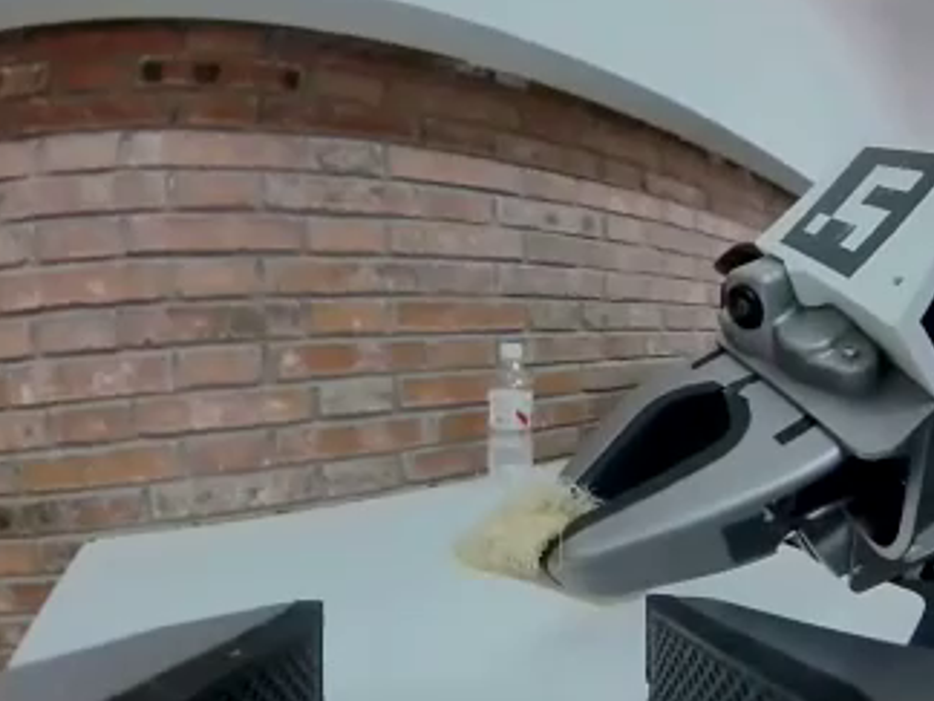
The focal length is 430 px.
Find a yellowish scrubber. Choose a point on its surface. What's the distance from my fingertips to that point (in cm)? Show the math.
Where the fingertips would meet: pixel (512, 588), depth ≈ 11.0 cm
Yellowish scrubber: pixel (514, 535), depth ≈ 14.3 cm
Forward = object depth − fingertip depth = 14.3 − 11.0 = 3.3 cm
Right of the fingertips ≈ 0.3 cm
Down from the fingertips ≈ -0.4 cm
Straight-line distance = √(forward² + right² + down²) = √(3.3² + 0.3² + (-0.4)²) = 3.3 cm
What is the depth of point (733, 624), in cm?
6.8
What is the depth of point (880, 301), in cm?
9.5
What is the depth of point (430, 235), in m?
0.650
